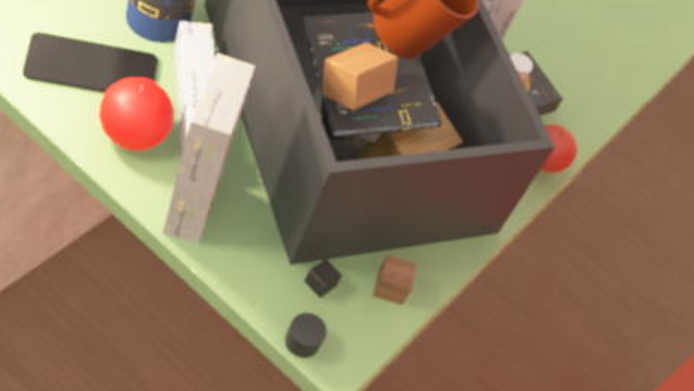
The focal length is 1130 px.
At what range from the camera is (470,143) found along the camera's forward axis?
1333 millimetres

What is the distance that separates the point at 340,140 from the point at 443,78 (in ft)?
0.571

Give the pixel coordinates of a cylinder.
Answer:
[305, 334]

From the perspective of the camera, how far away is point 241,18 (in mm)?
1278

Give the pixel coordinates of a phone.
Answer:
(84, 63)

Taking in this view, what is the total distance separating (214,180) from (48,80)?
0.277 meters

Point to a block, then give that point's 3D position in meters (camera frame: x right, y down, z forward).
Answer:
(395, 279), at (0.052, 0.089, 1.202)

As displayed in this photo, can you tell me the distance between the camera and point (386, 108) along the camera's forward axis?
1.238 metres

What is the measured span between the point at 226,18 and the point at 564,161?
43.9 cm

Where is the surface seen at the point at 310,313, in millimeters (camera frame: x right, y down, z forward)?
(-37, 120, 1161)

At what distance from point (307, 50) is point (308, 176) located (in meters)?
0.311

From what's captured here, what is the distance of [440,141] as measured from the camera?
1268 millimetres

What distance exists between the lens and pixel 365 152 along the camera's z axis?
4.218ft

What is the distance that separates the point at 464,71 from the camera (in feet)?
4.353

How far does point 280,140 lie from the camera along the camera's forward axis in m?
1.204

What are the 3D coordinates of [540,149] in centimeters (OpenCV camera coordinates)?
(20.5, -4.9, 118.0)

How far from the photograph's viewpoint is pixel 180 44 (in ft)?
4.304
